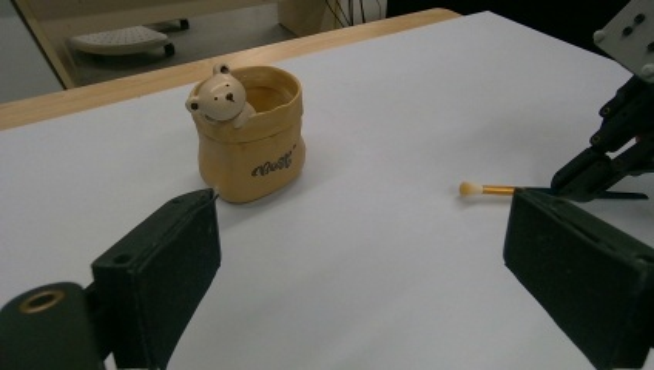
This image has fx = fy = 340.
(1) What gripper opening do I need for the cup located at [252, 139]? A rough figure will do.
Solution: roughly 7 centimeters
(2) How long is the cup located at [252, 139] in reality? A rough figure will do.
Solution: 10 centimeters.
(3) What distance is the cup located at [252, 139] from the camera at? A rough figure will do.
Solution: Roughly 22 centimeters from the viewpoint.
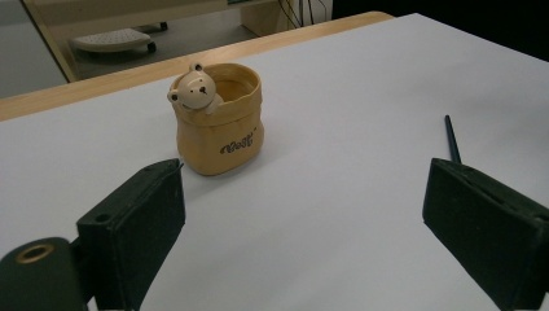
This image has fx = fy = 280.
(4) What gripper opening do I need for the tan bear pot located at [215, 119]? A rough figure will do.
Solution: roughly 7 centimeters
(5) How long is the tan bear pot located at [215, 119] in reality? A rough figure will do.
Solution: 10 centimeters.
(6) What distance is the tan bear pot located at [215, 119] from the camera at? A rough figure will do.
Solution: Roughly 22 centimeters from the viewpoint.
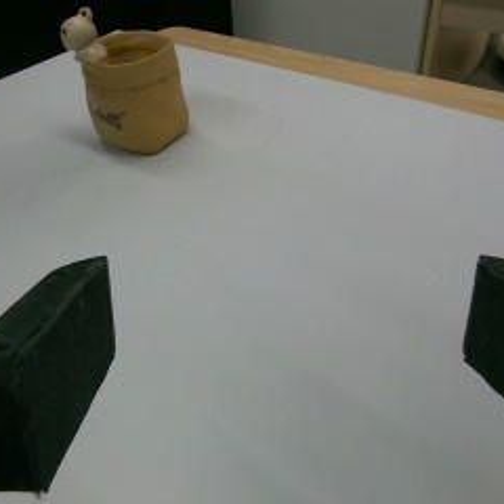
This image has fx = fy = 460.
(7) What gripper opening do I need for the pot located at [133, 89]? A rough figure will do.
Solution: roughly 7 centimeters
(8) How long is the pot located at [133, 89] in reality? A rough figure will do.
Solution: 10 centimeters.
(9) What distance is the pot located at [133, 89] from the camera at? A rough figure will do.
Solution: Roughly 34 centimeters from the viewpoint.
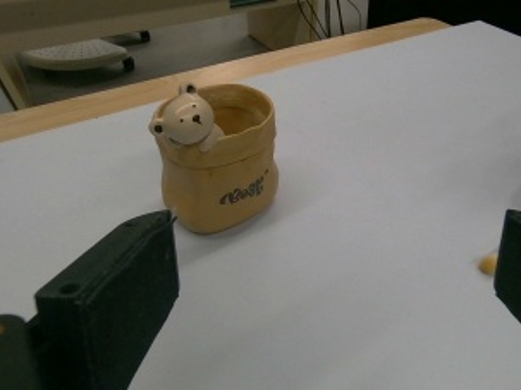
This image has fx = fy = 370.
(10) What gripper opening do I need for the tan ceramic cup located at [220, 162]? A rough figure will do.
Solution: roughly 7 centimeters
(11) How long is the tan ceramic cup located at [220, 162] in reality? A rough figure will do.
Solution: 10 centimeters.
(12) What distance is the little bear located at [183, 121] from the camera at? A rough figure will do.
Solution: Roughly 20 centimeters from the viewpoint.
